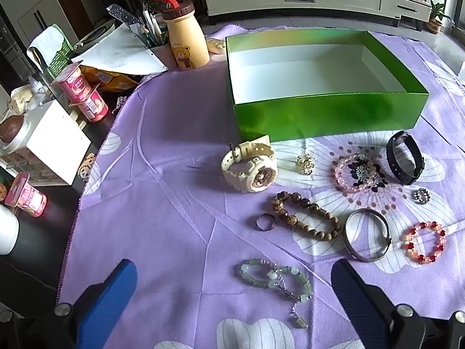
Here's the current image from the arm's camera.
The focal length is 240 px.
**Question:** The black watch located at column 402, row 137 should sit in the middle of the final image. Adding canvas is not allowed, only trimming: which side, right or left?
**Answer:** Left

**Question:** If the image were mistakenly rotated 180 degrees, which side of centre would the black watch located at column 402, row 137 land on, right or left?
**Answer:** Left

